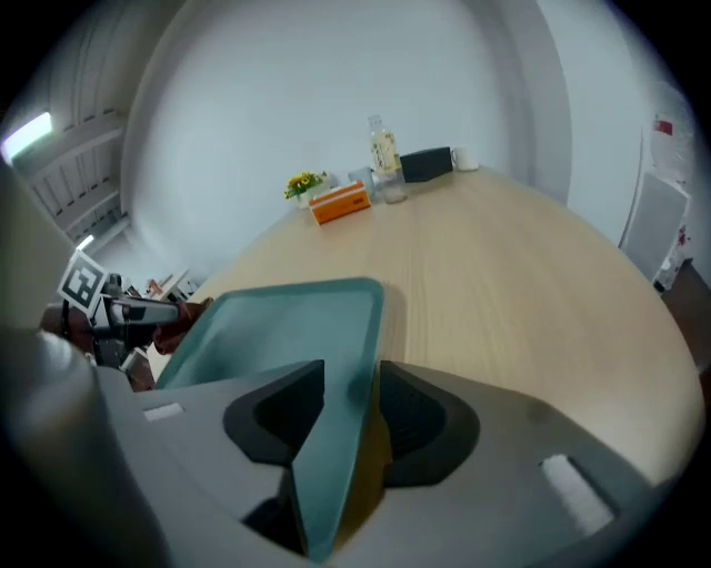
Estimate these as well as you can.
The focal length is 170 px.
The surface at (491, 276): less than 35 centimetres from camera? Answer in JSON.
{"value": true}
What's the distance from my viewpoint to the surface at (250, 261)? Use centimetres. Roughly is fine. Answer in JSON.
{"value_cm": 45}
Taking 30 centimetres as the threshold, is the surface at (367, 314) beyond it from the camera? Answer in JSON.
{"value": false}
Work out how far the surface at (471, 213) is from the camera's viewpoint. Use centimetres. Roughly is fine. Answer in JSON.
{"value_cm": 25}
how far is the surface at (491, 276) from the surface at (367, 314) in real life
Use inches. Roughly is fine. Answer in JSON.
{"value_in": 5}
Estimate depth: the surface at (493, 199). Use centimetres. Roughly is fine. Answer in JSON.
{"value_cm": 27}
